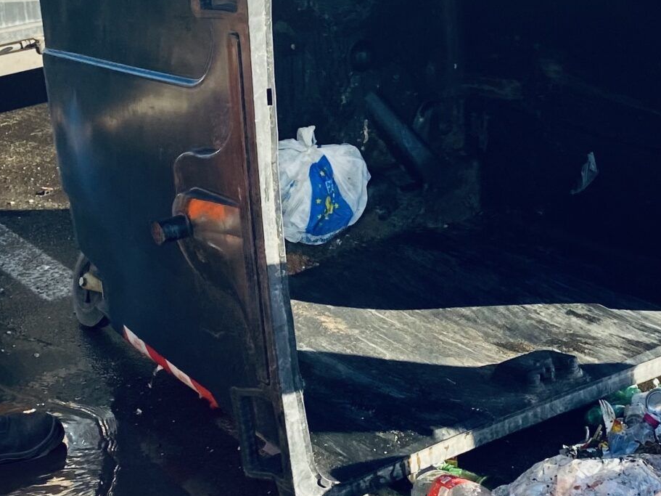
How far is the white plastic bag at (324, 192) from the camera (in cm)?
399.0
